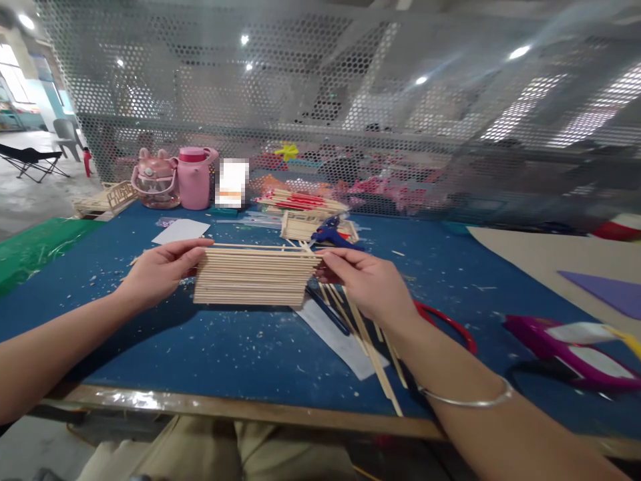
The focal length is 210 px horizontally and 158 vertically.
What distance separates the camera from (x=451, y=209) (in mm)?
852

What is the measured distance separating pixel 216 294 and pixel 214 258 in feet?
0.219

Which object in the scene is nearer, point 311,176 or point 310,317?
point 310,317

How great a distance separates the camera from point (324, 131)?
54.5 centimetres

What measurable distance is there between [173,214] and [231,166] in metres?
0.233

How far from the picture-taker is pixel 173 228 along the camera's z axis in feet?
1.320

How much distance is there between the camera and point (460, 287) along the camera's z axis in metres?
0.520

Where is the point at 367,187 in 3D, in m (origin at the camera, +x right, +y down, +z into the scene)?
(0.141, -0.239, 0.832)

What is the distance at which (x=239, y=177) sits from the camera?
0.532 metres

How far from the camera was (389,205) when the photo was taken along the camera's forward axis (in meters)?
0.770

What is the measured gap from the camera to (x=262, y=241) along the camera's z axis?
18.32 inches

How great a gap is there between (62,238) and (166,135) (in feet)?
1.316

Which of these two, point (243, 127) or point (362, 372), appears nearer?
point (362, 372)

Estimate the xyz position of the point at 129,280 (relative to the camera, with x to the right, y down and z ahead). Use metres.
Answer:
(-0.187, 0.057, 0.165)

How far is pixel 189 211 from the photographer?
50.0 centimetres

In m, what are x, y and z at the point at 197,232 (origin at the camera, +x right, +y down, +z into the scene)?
(-0.262, -0.024, 0.418)

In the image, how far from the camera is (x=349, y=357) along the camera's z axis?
0.290 meters

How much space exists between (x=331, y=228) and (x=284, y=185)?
336 millimetres

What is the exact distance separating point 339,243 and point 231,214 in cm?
27.9

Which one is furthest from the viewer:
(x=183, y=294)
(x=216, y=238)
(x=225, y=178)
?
(x=225, y=178)

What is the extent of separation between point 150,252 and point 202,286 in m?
0.089

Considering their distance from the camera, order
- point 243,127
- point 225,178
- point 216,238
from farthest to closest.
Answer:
point 225,178
point 243,127
point 216,238
